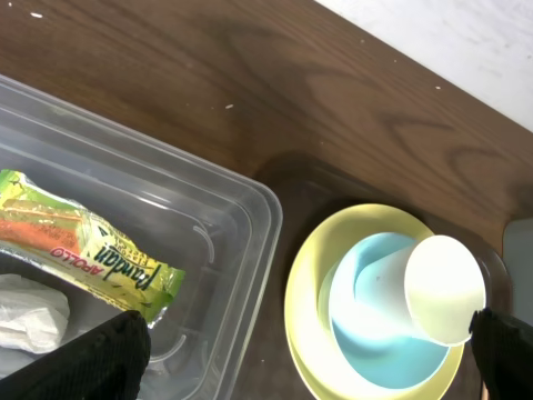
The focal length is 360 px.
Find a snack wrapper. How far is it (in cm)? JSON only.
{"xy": [68, 240], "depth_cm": 22.7}
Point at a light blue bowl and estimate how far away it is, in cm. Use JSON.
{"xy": [378, 322], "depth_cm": 28.3}
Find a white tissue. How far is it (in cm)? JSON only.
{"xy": [6, 313], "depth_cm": 19.5}
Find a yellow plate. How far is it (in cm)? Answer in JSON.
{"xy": [312, 277], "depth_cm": 30.9}
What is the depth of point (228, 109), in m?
0.32
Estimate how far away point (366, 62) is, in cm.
40.3
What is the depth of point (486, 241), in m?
0.41
